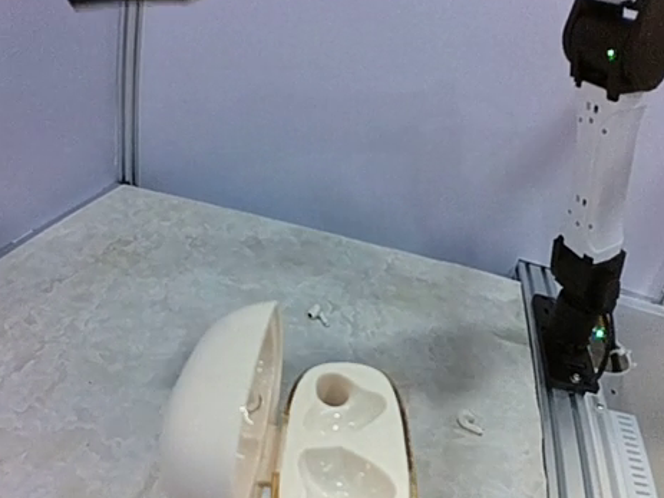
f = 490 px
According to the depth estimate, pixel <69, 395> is 395 mm from the camera.
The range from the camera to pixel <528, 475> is 390 mm.
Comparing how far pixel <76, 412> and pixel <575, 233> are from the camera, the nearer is pixel <76, 412>.
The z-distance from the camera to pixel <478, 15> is 635 mm.
